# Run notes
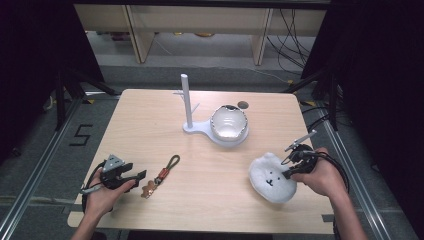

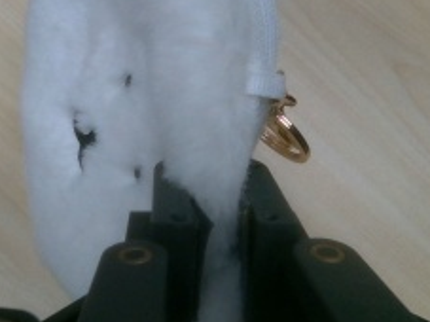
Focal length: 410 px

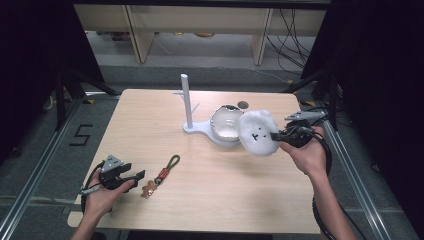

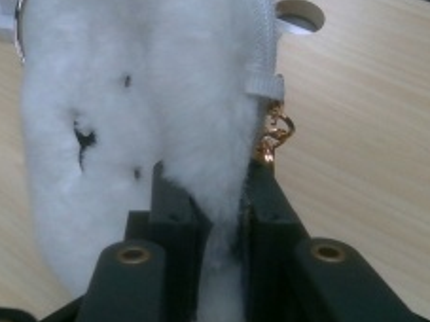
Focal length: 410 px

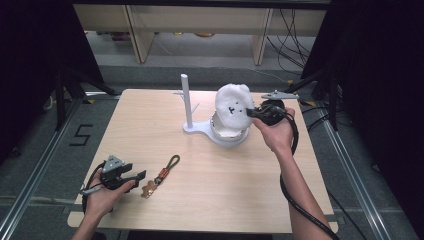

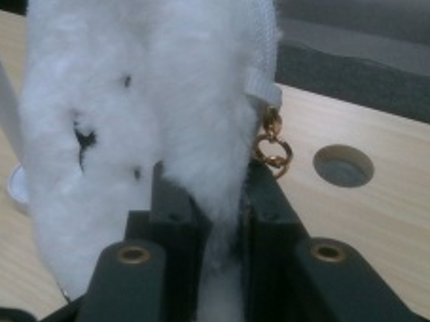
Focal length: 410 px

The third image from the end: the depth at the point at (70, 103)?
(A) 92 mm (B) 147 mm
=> B
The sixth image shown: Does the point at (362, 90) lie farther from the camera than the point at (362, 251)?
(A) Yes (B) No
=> A
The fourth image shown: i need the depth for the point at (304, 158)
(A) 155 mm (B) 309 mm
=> B
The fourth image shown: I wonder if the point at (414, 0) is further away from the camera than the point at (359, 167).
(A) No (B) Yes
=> B
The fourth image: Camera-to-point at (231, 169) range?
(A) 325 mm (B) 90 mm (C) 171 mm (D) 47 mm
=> B
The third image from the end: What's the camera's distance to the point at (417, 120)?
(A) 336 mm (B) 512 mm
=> A
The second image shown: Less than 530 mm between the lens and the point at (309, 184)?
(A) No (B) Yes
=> B
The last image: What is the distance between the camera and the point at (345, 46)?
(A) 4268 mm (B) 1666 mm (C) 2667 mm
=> B
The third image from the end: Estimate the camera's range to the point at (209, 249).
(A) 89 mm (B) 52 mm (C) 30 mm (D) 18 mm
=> A
